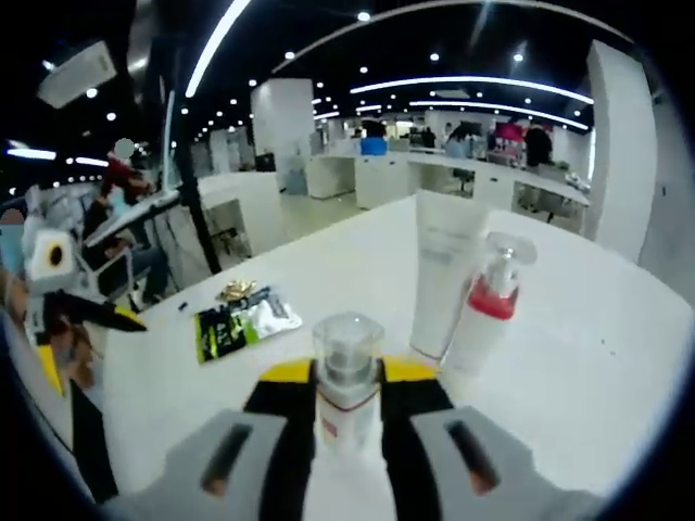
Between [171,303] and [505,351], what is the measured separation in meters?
0.560

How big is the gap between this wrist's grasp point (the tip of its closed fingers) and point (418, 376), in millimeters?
45

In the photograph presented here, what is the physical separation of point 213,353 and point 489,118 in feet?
21.503

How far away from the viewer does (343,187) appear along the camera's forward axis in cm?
381.4

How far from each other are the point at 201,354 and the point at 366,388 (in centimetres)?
26.9

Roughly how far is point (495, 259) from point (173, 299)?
1.663 ft

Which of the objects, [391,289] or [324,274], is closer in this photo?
[391,289]

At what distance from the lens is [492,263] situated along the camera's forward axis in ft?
0.432

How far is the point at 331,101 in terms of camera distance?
187.37 inches

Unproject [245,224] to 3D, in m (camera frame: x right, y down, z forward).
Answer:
(-0.874, -0.288, 1.789)

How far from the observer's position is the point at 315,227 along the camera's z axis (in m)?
2.645

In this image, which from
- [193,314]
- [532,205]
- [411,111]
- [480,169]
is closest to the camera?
[193,314]

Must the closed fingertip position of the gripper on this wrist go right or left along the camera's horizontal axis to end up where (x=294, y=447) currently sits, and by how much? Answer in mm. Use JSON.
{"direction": "left", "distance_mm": 29}

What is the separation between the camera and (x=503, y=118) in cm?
395.0

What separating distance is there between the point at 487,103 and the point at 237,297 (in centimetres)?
651.8

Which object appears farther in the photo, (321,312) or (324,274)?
(324,274)

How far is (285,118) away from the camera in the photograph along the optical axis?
12.247ft

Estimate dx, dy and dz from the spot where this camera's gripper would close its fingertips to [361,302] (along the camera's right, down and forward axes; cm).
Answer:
(0.7, 1.1, 21.0)

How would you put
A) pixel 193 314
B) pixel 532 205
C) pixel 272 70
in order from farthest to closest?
pixel 272 70 → pixel 532 205 → pixel 193 314

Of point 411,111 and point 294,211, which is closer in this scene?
point 294,211

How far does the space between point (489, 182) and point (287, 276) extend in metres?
2.014

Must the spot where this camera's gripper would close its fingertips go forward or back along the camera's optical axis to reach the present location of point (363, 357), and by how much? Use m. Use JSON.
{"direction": "back", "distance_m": 0.038}

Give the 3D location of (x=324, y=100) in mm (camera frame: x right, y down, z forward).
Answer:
(-615, -3951, 4700)

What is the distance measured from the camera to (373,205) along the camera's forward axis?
2917 millimetres

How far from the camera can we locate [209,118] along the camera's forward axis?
12.684ft

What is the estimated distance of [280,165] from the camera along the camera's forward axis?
13.383 ft

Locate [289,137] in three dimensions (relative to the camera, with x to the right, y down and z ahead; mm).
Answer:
(-1170, -2384, 3945)
